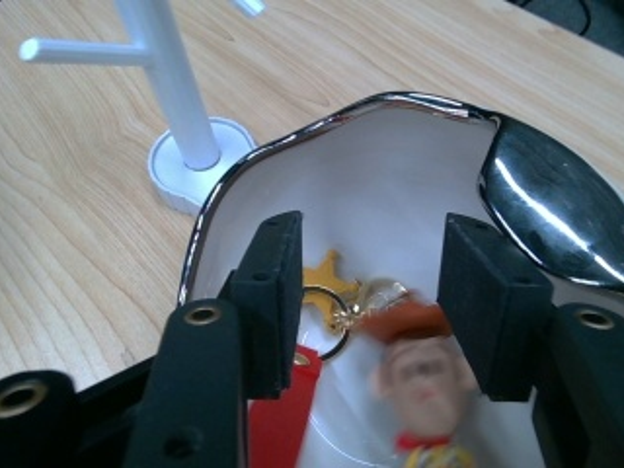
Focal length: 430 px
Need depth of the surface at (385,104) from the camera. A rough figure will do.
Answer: around 12 cm
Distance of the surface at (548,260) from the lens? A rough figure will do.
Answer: around 7 cm
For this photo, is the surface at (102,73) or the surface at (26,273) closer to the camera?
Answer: the surface at (26,273)
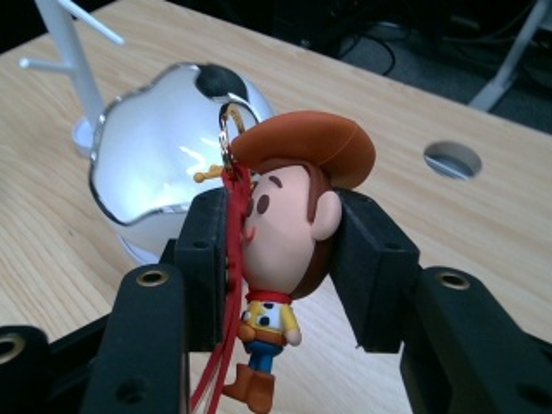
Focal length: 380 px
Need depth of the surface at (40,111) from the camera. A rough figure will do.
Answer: around 40 cm
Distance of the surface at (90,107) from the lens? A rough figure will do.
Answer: around 33 cm
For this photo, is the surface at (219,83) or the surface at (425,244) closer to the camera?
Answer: the surface at (219,83)
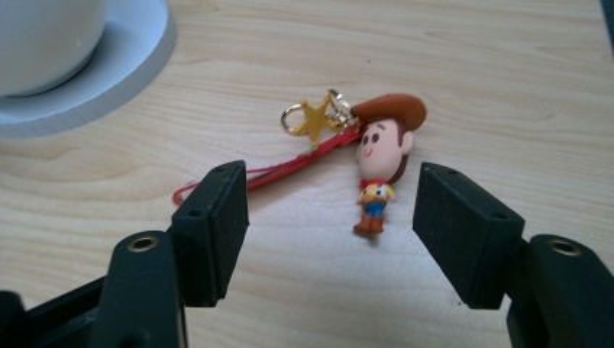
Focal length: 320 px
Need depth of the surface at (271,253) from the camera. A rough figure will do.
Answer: around 16 cm
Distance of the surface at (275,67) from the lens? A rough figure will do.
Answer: around 23 cm
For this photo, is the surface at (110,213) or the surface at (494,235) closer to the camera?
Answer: the surface at (494,235)
